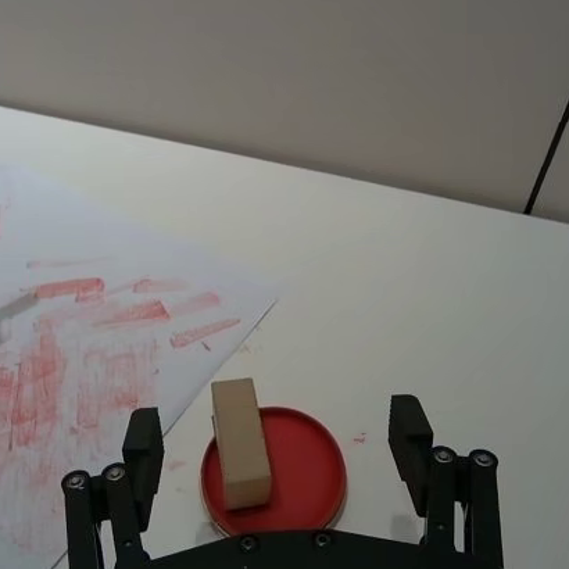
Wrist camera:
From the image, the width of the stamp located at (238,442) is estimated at 1.9 cm.
